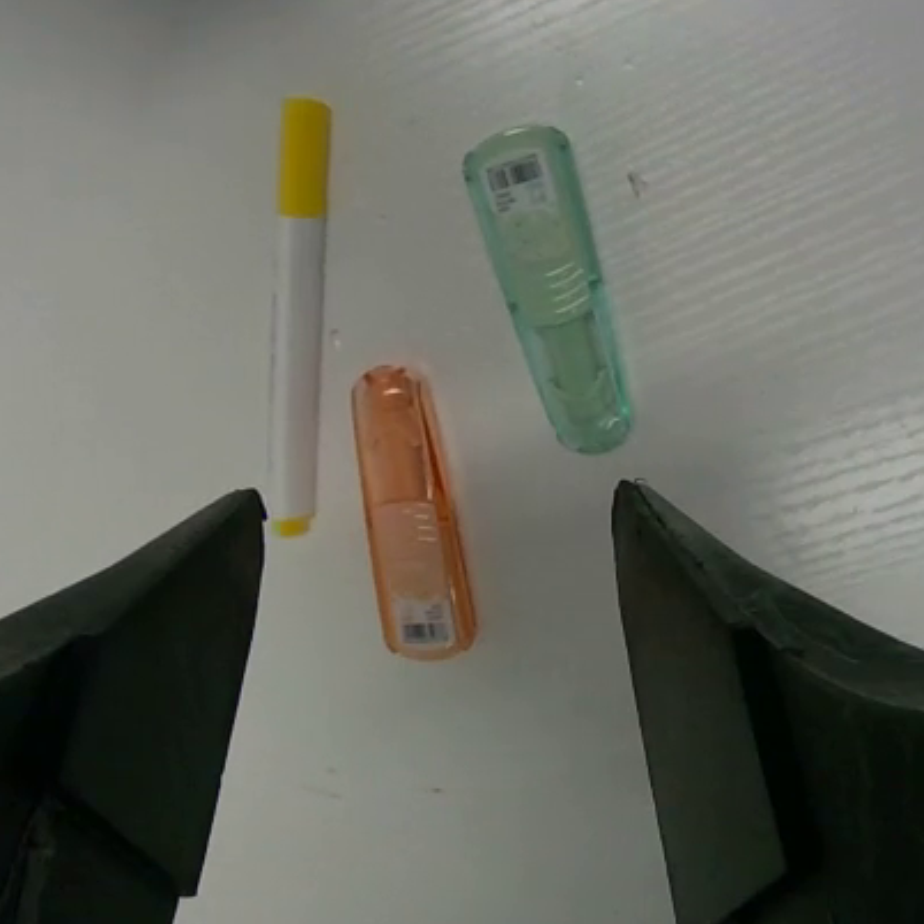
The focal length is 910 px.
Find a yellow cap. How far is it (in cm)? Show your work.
Pixel: (309, 118)
Edge pixels: (301, 217), (306, 100)
Size in pixels = sqrt((306 - 301)**2 + (217 - 100)**2) = 117 px
Real size ~ 3.1 cm
Distance = focal length * real size / size in pixels = 910 * 3.1 / 117 = 24.1 cm
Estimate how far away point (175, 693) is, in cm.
10.5
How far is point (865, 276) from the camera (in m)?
0.227
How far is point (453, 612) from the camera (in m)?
0.256
